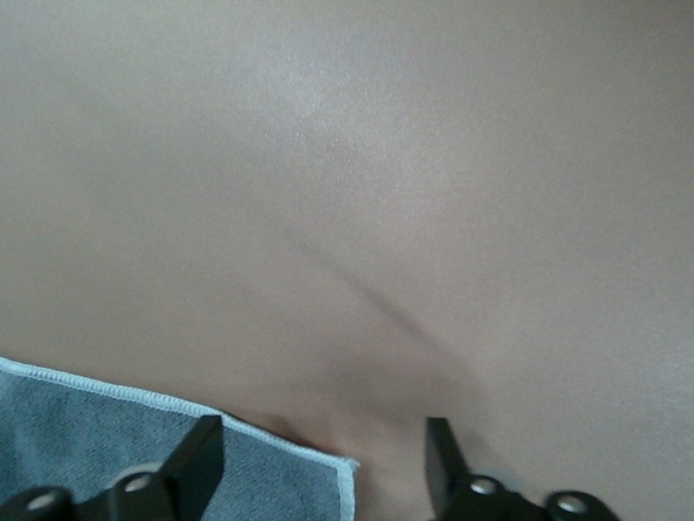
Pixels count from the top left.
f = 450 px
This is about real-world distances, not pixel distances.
- Measure how far point (129,117) and point (348,328) are from each other.
- 139 mm
- I'm checking: point (348,328) further than 100 mm from the camera?
- yes
- From the camera's viewpoint, is point (552,331) closer in than point (69,331)?
- yes
- Can you tell how far point (487,105) is from the camera?
- 171 mm
- Seen from the camera, which is farther off, point (592,404) or point (309,375)?
- point (309,375)
- In the actual world, point (487,105) is how far from point (552,331)?
- 88 mm
- camera to point (129,117) distance pls
- 209 mm
